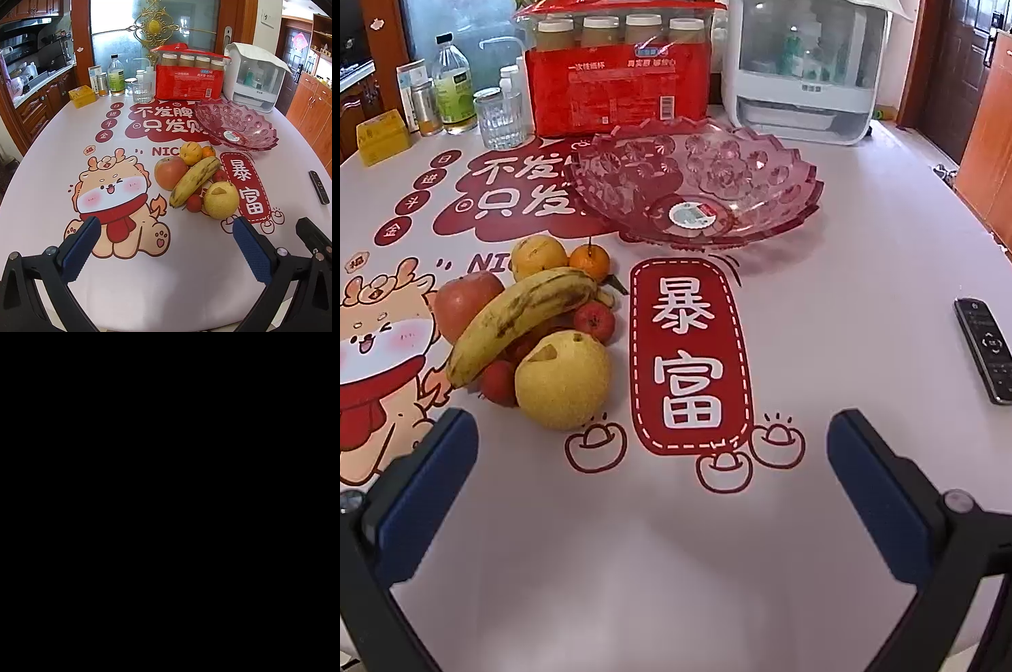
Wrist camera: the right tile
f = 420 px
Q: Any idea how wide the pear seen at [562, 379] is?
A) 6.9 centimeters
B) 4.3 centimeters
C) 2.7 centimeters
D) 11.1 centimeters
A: A
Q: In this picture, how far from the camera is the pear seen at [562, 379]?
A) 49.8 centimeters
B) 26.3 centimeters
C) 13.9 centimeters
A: B
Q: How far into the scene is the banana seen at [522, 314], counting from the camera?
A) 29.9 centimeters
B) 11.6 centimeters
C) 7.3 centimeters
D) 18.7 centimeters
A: A
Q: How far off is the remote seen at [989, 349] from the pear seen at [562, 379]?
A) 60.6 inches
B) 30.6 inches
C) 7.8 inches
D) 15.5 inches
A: D
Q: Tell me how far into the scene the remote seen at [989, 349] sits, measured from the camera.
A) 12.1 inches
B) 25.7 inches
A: A
